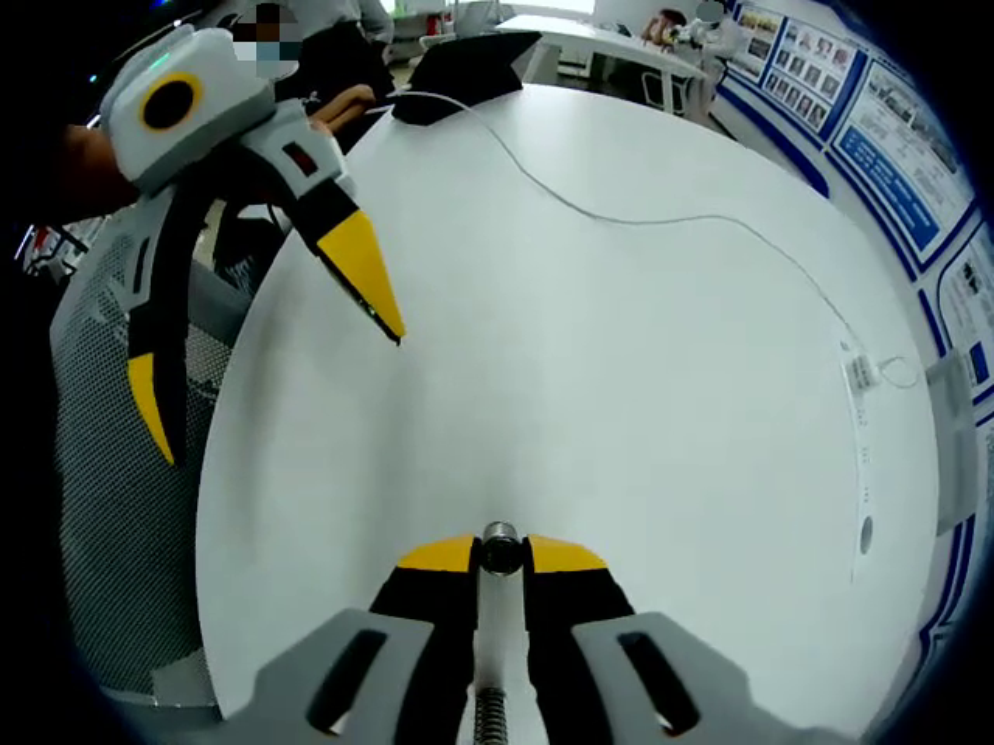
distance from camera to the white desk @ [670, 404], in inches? 7.3
